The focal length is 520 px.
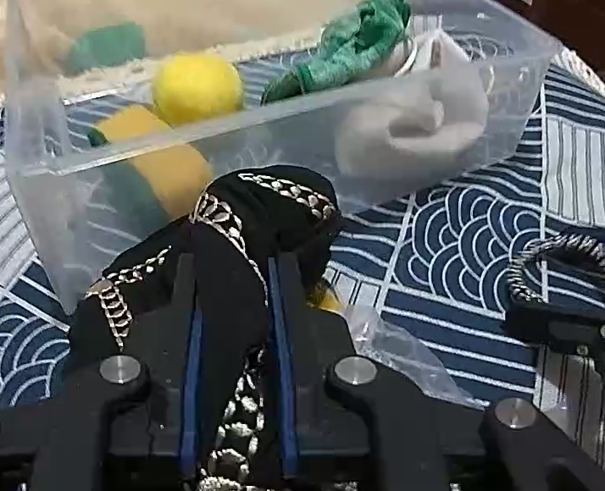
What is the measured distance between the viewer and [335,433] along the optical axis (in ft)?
0.249

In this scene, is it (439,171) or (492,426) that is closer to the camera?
(492,426)

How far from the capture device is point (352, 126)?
19.7cm

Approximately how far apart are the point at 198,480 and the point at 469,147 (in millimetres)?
216

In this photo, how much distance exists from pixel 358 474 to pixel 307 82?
18.7 centimetres

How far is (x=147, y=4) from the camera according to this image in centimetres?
27.1

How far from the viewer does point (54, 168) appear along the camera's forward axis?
0.146 m

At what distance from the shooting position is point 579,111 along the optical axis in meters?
0.293

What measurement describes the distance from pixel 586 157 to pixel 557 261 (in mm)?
87

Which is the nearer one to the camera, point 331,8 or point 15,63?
point 15,63

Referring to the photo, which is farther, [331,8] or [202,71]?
[331,8]

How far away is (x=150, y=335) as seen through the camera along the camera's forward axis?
0.299 feet

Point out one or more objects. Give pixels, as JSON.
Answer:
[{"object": "clear plastic bin", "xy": [510, 92]}]

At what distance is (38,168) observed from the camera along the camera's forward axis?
14.4cm

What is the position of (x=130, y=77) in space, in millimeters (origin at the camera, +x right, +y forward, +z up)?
(-108, 304, 105)

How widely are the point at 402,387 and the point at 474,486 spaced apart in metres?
0.022

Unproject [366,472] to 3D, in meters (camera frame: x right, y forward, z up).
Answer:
(0.010, 0.072, -0.034)

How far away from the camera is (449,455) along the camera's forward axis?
74mm
